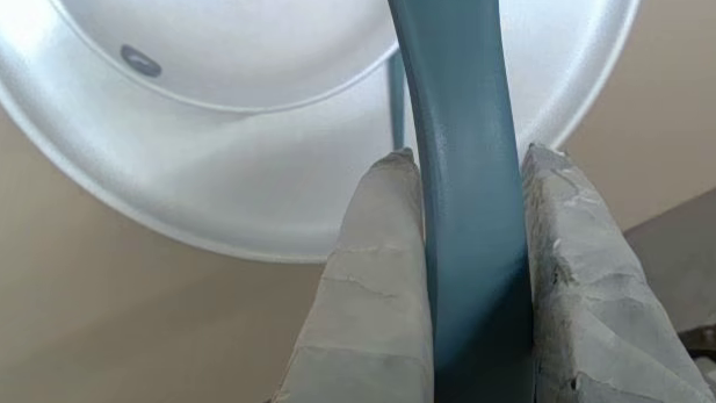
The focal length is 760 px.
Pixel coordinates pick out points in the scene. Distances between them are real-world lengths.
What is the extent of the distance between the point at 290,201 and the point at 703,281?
1.357 metres

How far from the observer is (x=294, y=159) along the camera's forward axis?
328 mm

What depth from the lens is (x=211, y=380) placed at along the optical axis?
0.362m

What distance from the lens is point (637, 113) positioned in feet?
1.209

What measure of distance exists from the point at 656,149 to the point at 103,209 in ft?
0.875

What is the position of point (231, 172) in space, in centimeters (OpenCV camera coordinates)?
(-5.2, -1.2, 31.9)

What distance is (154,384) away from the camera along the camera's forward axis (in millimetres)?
360

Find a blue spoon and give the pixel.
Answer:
(461, 22)

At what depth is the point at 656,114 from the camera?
1.216 feet

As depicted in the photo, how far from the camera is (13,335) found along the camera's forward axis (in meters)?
0.345

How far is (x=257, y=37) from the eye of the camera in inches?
11.74

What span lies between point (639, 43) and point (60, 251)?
284 millimetres

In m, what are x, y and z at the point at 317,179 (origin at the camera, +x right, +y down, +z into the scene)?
(-0.017, -0.010, 0.332)

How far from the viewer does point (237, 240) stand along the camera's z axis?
0.320 metres

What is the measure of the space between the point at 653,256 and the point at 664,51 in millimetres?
1149
